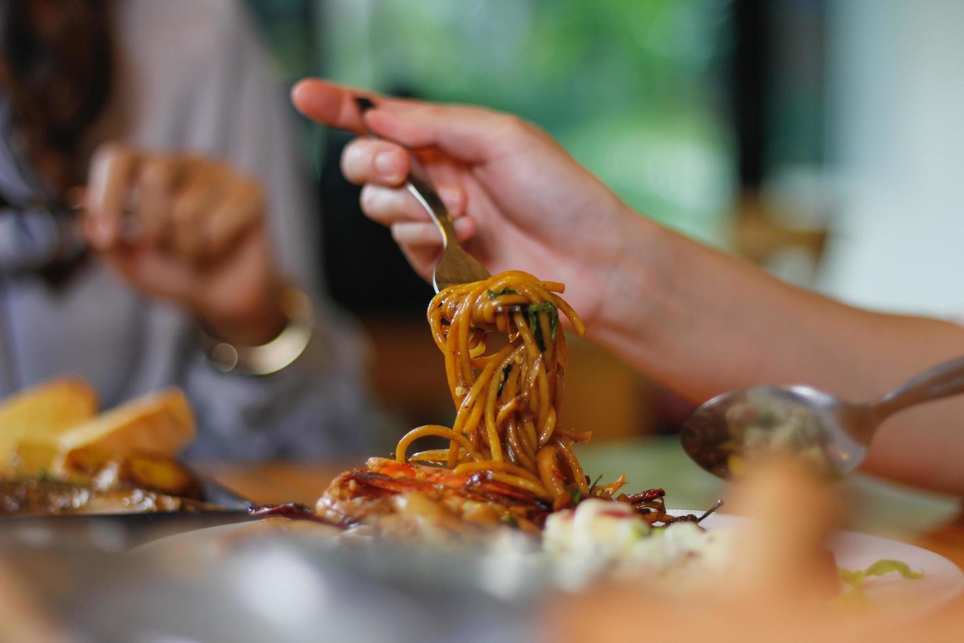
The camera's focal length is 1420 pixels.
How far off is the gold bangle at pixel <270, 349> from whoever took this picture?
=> 90.0 cm
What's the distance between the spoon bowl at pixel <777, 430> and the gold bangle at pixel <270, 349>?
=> 48.2 cm
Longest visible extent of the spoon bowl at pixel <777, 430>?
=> 6.4 cm
